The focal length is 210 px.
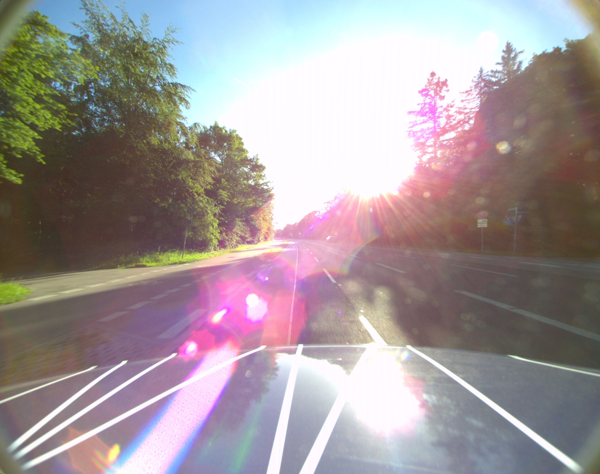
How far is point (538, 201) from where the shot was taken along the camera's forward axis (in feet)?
49.6

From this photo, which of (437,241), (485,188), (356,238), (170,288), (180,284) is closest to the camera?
(170,288)

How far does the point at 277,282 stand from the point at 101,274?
9.08 meters

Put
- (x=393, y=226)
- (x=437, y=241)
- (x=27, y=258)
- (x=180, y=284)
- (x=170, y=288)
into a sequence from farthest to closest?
(x=393, y=226)
(x=437, y=241)
(x=27, y=258)
(x=180, y=284)
(x=170, y=288)

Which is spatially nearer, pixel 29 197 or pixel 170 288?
pixel 170 288

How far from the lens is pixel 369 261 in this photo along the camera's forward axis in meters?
12.9

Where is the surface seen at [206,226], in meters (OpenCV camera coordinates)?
(-8.35, -1.13, 18.50)

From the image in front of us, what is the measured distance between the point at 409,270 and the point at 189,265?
12.3 meters

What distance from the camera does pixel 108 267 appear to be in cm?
1200

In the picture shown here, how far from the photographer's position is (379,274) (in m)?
8.96

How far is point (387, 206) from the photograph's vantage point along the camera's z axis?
3549 centimetres

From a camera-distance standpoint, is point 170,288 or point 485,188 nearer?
point 170,288

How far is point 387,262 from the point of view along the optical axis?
41.1ft

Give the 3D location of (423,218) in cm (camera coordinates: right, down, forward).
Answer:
(1413, -238, 2436)

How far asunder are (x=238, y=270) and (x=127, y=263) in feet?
24.7

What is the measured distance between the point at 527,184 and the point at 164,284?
2321 centimetres

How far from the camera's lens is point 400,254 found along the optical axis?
54.8 feet

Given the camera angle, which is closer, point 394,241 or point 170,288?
point 170,288

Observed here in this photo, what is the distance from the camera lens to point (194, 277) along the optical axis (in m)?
9.02

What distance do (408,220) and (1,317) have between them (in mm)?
31782

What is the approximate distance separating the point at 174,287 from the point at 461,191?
77.5 feet

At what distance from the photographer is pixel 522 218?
16417 mm

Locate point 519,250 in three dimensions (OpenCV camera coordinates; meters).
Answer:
(17.61, 0.89, 17.00)
